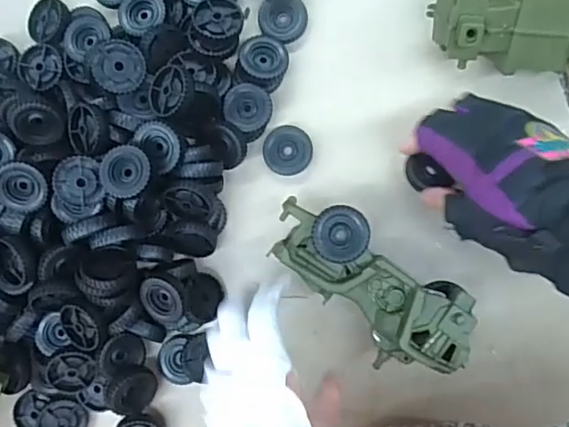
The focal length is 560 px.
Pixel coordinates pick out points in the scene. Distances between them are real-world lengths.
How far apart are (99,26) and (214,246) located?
22.4cm

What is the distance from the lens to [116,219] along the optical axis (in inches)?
18.54

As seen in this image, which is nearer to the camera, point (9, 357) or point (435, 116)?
point (435, 116)

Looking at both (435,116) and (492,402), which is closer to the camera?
(435,116)

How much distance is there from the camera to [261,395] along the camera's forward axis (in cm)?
36.2

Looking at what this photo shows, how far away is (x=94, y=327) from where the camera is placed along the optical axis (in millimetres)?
473

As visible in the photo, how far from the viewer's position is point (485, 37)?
0.433 m

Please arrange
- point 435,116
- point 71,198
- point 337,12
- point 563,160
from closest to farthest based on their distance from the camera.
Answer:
point 563,160
point 435,116
point 71,198
point 337,12

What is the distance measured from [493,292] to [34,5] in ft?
1.651

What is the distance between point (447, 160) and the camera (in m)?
0.401

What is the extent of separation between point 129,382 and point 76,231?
14.7 centimetres

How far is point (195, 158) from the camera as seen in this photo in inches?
18.97

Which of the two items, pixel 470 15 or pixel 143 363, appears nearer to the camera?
pixel 470 15

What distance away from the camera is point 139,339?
0.505 metres

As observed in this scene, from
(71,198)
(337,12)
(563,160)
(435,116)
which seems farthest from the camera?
(337,12)

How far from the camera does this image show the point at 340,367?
1.658 feet

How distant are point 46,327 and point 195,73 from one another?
0.266 metres

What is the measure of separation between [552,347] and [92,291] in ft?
1.323

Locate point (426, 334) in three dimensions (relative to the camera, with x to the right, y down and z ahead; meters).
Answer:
(0.112, 0.095, 0.437)

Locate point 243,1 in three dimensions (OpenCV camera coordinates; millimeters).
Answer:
(-39, -197, 518)

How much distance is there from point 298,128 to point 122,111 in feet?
0.509

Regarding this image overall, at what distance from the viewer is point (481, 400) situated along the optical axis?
0.487 m

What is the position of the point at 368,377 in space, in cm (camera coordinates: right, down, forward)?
(7.6, 14.9, 50.3)
